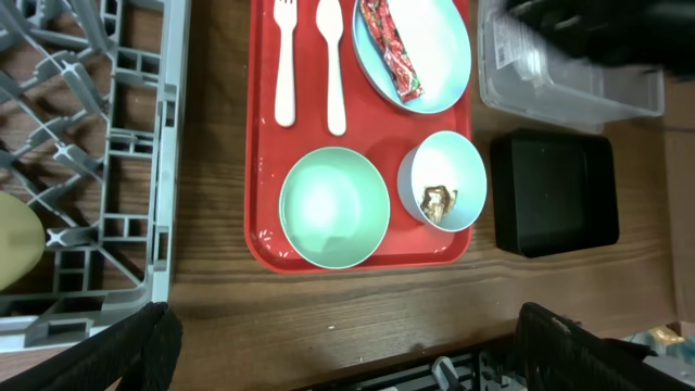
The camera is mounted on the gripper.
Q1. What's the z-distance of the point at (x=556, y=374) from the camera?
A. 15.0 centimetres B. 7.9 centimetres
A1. B

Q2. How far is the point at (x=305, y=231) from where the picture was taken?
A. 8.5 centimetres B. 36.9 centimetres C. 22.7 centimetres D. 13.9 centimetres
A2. B

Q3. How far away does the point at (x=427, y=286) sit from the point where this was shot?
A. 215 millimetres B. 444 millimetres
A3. B

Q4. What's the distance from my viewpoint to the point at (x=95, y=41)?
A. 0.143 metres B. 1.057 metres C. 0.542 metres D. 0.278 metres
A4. D

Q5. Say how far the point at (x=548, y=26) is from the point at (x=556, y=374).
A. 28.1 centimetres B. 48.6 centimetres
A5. A

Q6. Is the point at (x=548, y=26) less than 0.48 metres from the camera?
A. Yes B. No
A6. A

